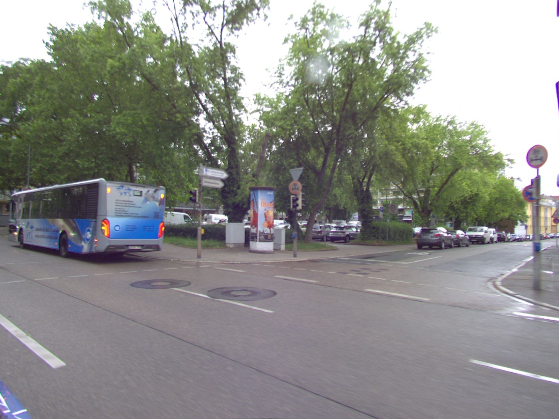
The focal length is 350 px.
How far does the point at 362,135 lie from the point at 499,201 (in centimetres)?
5393

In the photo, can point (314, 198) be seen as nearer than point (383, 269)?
No

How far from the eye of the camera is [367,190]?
30.3m

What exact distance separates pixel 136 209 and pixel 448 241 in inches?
862

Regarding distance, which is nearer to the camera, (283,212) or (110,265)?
(110,265)

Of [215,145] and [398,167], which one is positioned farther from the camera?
[398,167]

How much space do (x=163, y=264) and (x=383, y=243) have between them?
824 inches

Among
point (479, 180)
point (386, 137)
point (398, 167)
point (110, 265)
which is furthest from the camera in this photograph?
point (479, 180)

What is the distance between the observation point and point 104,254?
464 inches

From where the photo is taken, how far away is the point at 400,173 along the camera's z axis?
2920 cm

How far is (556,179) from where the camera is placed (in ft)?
118

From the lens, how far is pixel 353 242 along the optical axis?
2960 centimetres

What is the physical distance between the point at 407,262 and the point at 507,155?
27.5m

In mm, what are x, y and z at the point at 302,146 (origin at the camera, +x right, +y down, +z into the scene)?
(1475, -3988, 22570)

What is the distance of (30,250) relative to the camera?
17186 millimetres

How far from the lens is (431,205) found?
41.6 meters

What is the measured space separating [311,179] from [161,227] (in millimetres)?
13795

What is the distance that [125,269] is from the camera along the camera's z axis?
1102cm

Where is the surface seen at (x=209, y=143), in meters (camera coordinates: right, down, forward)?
(-4.21, -3.87, 20.78)

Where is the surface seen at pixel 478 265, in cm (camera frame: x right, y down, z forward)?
(858, 238, 1540)

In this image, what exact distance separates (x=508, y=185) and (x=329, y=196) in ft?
171

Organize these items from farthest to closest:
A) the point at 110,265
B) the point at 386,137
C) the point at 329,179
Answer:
the point at 386,137 > the point at 329,179 > the point at 110,265

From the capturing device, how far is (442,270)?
43.1 feet
